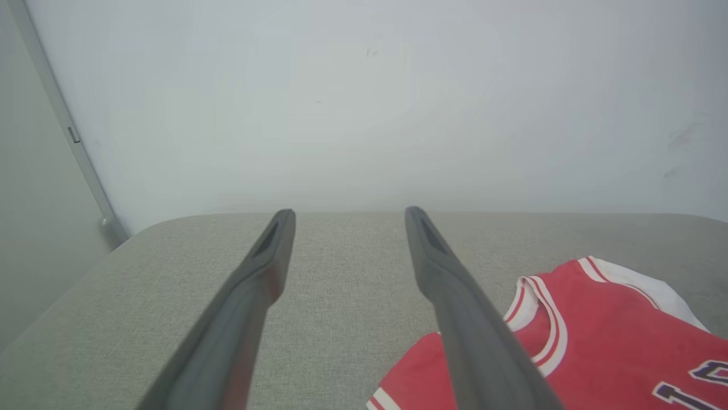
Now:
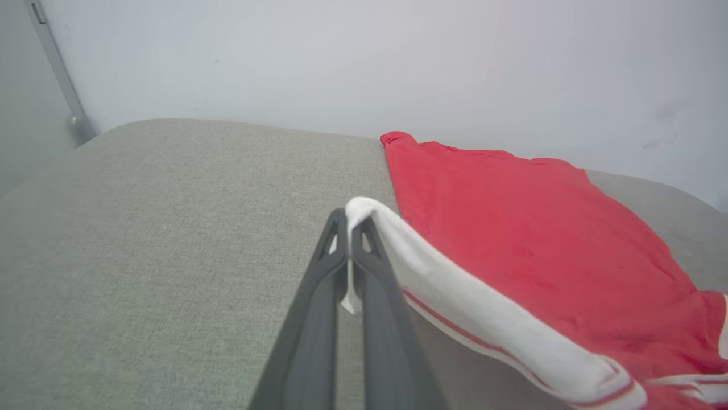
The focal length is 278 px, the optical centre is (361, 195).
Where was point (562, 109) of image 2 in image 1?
[567, 153]
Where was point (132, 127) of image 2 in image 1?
[153, 233]
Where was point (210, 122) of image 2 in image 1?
[223, 219]
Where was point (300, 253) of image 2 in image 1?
[306, 369]
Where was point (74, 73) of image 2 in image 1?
[104, 180]
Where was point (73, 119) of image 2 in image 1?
[103, 221]
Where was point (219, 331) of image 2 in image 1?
out of view
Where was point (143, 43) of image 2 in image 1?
[164, 149]
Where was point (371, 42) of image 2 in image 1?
[367, 122]
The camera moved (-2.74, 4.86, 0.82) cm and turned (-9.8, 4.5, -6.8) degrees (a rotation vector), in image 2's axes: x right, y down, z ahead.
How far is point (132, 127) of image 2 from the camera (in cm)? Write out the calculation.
In image 1: (153, 233)
Lens distortion: too large to triangulate
Depth ≈ 41.0 cm
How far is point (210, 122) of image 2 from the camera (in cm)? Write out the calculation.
In image 1: (223, 219)
Lens distortion: small
Corrected for the turn = (223, 219) rotated by (9.8, -4.5, 6.8) degrees = (195, 153)
Shift in y = 153 - 122 = 31 px
Pixels from centre = 153 - 195 = -42 px
Depth = (focal length * move down - pixels from centre * move ahead) / shift = (278 * 4.86 - (-42) * 0.82) / 31 = (1351.08 - (-34.44)) / 31 = 1385.52 / 31 = 44.7 cm
